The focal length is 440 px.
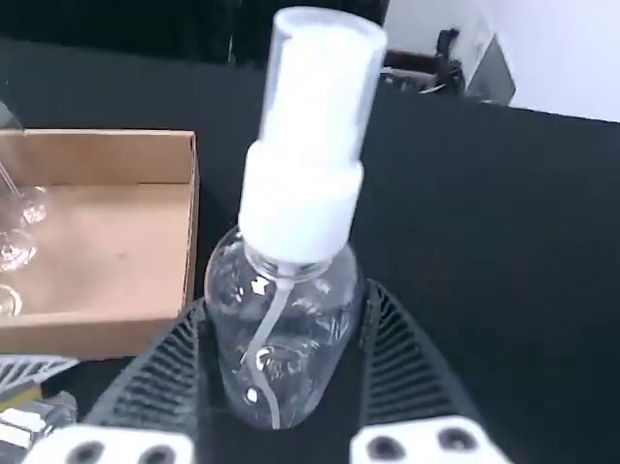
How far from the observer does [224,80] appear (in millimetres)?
417

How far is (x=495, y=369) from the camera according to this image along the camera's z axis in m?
0.278

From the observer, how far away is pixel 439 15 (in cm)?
140.0

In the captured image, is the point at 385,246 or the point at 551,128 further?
the point at 551,128

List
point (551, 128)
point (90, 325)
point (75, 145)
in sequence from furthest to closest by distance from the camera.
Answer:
point (551, 128) → point (75, 145) → point (90, 325)

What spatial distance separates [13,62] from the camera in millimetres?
403

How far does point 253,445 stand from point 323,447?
3.8cm

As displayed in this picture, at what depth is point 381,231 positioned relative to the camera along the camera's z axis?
332mm

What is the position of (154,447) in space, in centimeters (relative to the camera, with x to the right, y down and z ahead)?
(-2.7, 3.7, 7.6)

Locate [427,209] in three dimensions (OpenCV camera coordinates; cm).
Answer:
(9.2, -1.8, 34.9)

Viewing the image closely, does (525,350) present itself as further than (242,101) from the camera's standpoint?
No

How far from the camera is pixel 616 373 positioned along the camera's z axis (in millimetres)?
283

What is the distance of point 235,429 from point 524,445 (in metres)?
0.164

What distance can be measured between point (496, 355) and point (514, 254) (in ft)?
0.280

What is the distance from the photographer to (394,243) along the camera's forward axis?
327 mm

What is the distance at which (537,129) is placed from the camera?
0.428m

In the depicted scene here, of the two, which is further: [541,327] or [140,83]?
[140,83]

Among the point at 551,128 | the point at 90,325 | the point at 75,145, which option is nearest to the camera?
the point at 90,325

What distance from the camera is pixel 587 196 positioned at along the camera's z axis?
14.79 inches

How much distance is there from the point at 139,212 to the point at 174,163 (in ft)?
0.144

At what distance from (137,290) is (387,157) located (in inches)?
8.89

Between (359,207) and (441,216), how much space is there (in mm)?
65

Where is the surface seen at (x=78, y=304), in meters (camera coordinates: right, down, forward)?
(-0.147, 0.046, 0.278)
